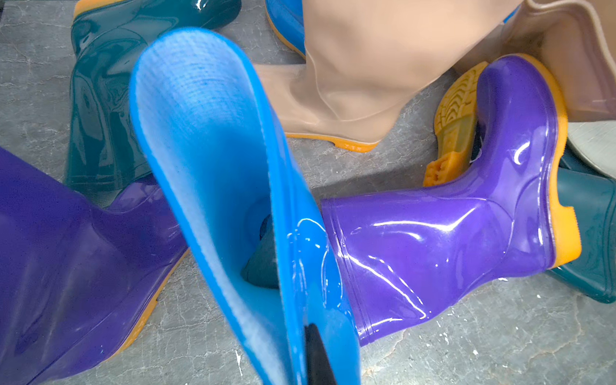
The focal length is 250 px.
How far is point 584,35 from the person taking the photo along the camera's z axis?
21.6 centimetres

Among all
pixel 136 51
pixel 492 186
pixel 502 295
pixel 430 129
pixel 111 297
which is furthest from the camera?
pixel 430 129

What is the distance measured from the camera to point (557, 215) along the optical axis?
28.0 centimetres

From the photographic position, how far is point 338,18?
194mm

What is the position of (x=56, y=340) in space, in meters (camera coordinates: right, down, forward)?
(-0.177, 0.097, 0.166)

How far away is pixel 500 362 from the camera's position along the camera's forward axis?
32.1cm

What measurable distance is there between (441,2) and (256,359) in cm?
22.6

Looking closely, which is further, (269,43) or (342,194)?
(269,43)

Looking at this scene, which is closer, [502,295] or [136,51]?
[136,51]

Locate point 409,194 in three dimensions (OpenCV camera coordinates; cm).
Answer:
(12.0, 0.3, 29.7)

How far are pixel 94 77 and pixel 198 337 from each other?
327 mm

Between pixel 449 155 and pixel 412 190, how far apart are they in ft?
0.29

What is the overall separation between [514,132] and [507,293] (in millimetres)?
212

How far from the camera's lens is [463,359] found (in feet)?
1.03

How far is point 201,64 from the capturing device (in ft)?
0.28

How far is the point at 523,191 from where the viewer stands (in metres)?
0.28

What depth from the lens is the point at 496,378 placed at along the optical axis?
31.4cm

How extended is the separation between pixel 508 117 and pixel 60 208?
40.6 cm

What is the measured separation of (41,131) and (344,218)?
0.43m

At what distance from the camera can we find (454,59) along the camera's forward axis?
0.22 metres

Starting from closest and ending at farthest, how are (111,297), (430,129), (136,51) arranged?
(111,297)
(136,51)
(430,129)

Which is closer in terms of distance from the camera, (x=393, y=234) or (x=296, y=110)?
(x=393, y=234)

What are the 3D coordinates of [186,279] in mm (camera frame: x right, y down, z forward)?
(-151, 100, 299)
